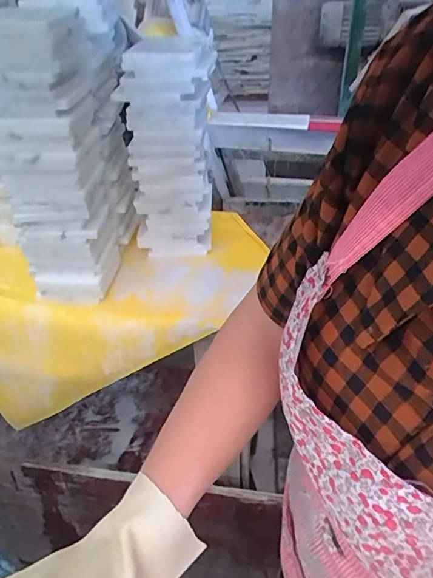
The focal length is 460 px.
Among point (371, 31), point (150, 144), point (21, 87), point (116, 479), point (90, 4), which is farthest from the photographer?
point (371, 31)

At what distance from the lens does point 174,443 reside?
1.158 feet

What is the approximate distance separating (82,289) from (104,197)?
144 millimetres

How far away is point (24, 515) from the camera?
3.207ft

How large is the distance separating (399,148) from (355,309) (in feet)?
0.267

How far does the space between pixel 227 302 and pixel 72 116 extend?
324 mm

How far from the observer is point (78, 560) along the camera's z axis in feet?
1.061

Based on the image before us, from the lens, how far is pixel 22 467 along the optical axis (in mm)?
896

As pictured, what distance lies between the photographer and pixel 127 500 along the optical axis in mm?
350

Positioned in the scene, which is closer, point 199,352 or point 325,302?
point 325,302

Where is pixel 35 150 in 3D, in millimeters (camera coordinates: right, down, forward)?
(-218, -166, 555)

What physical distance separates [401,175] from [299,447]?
14.9 centimetres

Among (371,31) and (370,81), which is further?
(371,31)

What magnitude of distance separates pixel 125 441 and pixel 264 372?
784 millimetres

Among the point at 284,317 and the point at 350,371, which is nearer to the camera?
the point at 350,371

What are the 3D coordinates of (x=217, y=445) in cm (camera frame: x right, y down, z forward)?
(0.1, 11.9, 35.2)

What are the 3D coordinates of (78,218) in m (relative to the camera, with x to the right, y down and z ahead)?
(-0.186, -0.094, 0.621)

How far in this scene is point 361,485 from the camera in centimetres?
21.2

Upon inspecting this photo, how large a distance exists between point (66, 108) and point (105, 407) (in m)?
0.762

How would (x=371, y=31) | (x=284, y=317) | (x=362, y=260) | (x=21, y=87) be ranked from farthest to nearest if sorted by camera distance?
(x=371, y=31) > (x=21, y=87) > (x=284, y=317) > (x=362, y=260)

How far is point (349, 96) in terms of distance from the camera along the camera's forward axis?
1728 mm

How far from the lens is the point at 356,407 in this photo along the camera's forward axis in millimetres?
239

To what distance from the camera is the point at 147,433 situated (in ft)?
3.483
